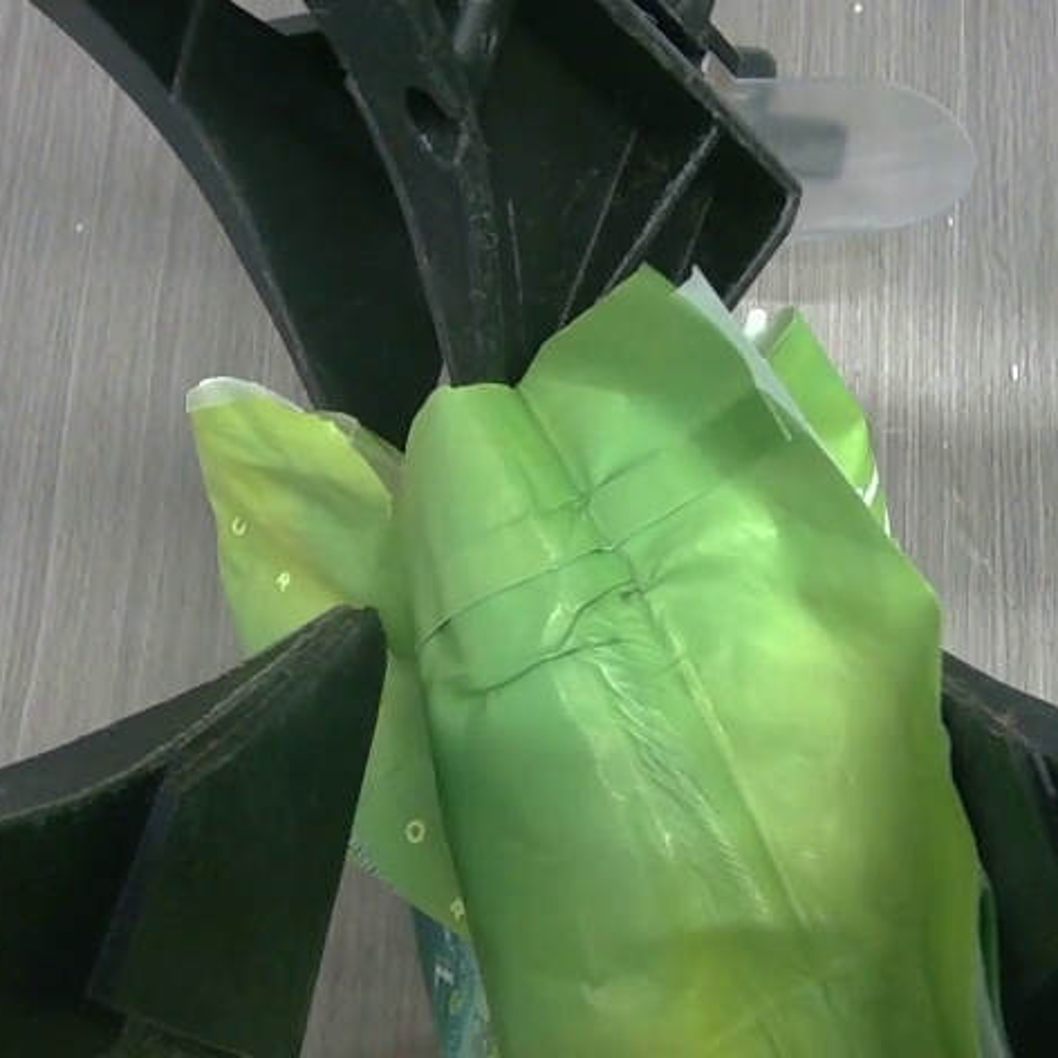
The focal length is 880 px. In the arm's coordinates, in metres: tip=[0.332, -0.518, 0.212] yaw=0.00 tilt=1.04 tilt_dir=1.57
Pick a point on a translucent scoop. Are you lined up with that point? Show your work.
Translucent scoop: pixel (882, 160)
Going straight down, the gripper lands at: (612, 632)
Offset right in the picture ≈ 0.111 m
Offset up in the picture ≈ 0.203 m
Picture right, in the arm's axes = (cos(yaw), sin(yaw)) = (cos(0.00), sin(0.00)) = (1.000, 0.000)
Picture up, in the arm's axes = (-sin(yaw), cos(yaw)) = (0.000, 1.000)
Move = offset right × picture right + offset up × picture up = 0.111 × (1.000, 0.000) + 0.203 × (0.000, 1.000) = (0.111, 0.203) m
New position = tip + move = (0.332, -0.518) + (0.111, 0.203) = (0.443, -0.315) m
Distance to move = √(0.111² + 0.203²) = 0.231 m
Lined up (within 0.02 m)? 0.231 ≥ 0.02, so no
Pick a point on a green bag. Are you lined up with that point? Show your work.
Green bag: pixel (662, 749)
Going straight down, the gripper lands at: (612, 632)
Offset right in the picture ≈ 0.007 m
Offset up in the picture ≈ -0.017 m
Picture right, in the arm's axes = (cos(yaw), sin(yaw)) = (cos(0.00), sin(0.00)) = (1.000, 0.000)
Picture up, in the arm's axes = (-sin(yaw), cos(yaw)) = (0.000, 1.000)
Move = offset right × picture right + offset up × picture up = 0.007 × (1.000, 0.000) + (-0.017) × (0.000, 1.000) = (0.007, -0.017) m
New position = tip + move = (0.332, -0.518) + (0.007, -0.017) = (0.339, -0.535) m
Distance to move = √(0.007² + (-0.017)²) = 0.018 m
Lined up (within 0.02 m)? 0.018 < 0.02, so yes
